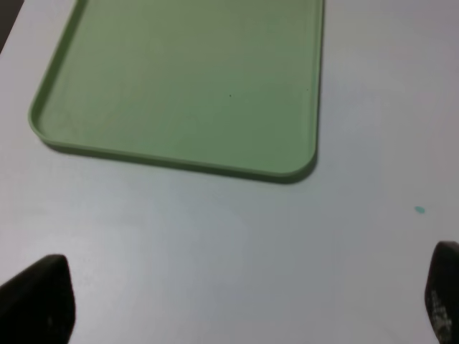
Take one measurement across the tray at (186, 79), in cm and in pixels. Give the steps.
Physical size ≈ 27.4 cm
Opposite edges: (44, 79), (319, 92)
Size in the image = √((319 − 44)² + (92 − 79)²) = 275 px
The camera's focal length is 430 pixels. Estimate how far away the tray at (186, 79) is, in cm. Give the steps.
Depth = focal length × physical size ÷ size in the image = 430 × 27.4 ÷ 275 = 42.8 cm
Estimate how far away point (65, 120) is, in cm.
42.0
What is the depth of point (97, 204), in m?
0.38
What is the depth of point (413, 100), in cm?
44.3
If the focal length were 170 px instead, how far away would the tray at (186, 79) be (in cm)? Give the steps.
Depth = focal length × physical size ÷ size in the image = 170 × 27.4 ÷ 275 = 16.9 cm
